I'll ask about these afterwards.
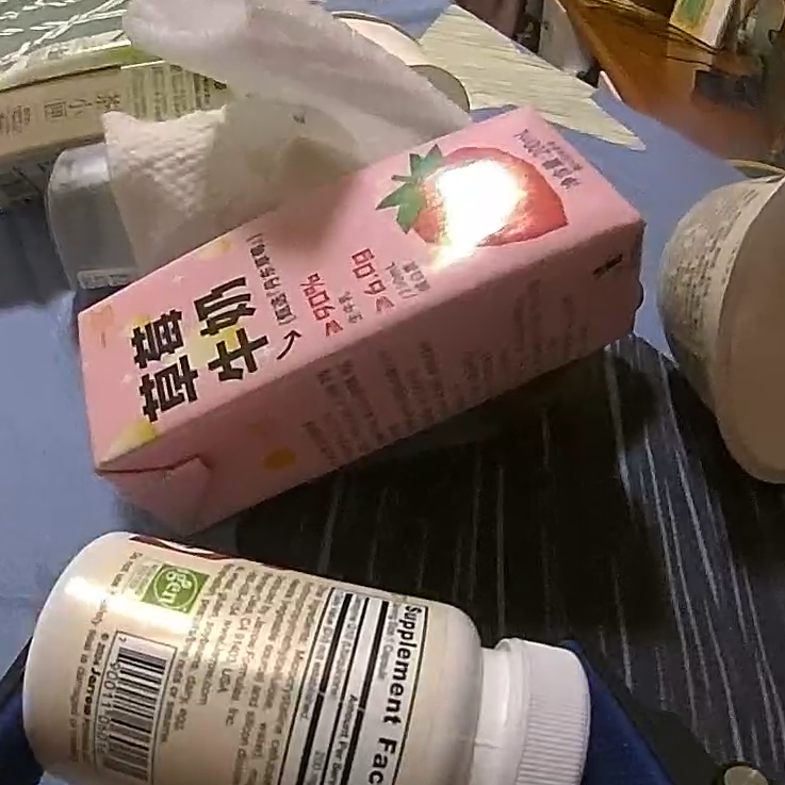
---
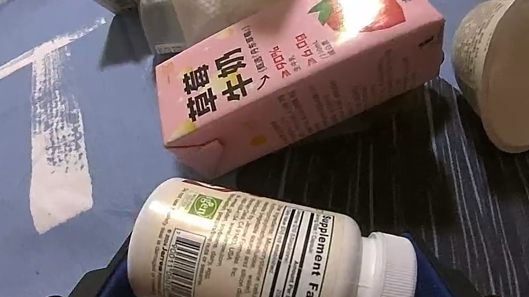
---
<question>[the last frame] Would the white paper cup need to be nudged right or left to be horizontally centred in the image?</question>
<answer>left</answer>
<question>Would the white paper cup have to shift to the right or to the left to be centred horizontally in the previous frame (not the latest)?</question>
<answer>left</answer>
